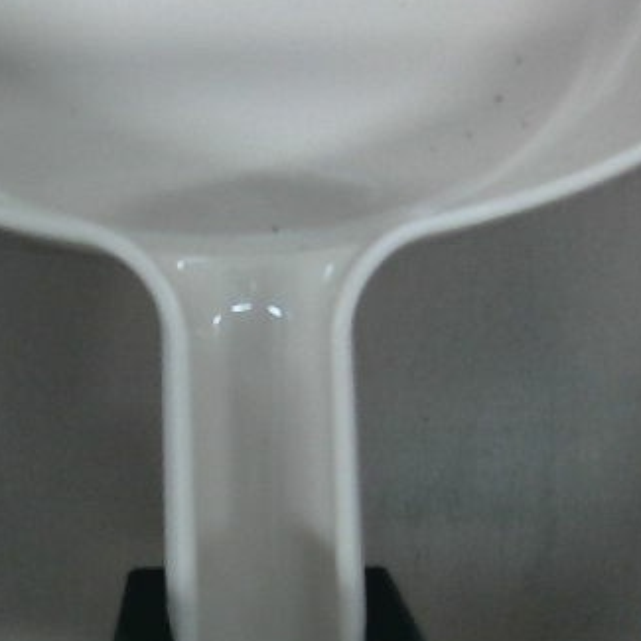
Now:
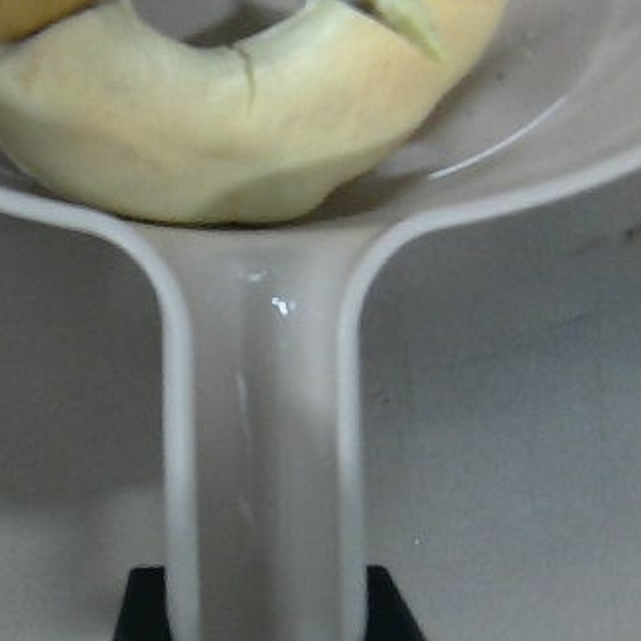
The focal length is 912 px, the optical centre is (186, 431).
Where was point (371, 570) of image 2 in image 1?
on the gripper
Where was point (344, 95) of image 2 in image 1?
out of view
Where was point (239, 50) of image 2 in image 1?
out of view
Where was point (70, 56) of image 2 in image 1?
out of view
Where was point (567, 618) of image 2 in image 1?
out of view
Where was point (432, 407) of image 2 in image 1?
out of view
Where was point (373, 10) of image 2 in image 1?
out of view
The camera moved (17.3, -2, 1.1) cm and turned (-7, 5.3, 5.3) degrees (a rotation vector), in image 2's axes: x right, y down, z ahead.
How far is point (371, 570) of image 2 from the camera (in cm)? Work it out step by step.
Same point in image 1: it moves with the camera, so can't triangulate
Depth ≈ 14.6 cm
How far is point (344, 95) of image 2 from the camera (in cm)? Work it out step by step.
Same point in image 1: out of view, so can't triangulate
Depth ≈ 16.6 cm
